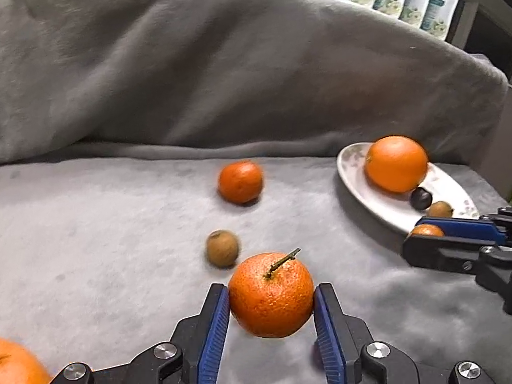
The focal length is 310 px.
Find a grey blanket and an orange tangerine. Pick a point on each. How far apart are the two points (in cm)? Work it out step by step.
Grey blanket: at (77, 251), depth ≈ 19.4 cm
Orange tangerine: at (271, 295), depth ≈ 11.3 cm
Difference across the image ≈ 14.3 cm
Depth difference = 19.4 - 11.3 = 8.1 cm
Distance = sqrt(difference across the image^2 + depth difference^2) = sqrt(14.3^2 + 8.1^2) = 16.4 cm
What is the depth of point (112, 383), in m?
0.067
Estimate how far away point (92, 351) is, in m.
0.145
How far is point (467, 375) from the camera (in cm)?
6.2
